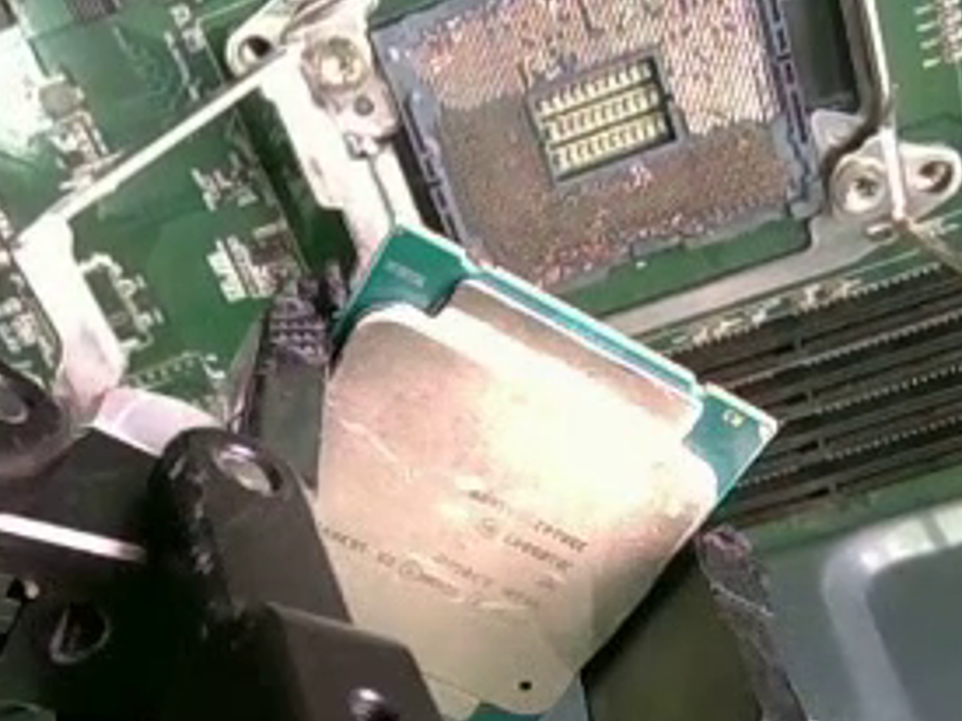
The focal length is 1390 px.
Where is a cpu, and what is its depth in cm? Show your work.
Position in the image: (512, 477)
Edge pixels: (334, 360), (644, 594)
Apparent size = √((644 - 334)² + (594 - 360)²) = 388 px
Physical size ≈ 4.2 cm
Depth = focal length × physical size / apparent size = 1390 × 4.2 / 388 = 15.0 cm
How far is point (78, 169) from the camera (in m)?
0.224
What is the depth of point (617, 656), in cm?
15.2
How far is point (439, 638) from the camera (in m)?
0.152
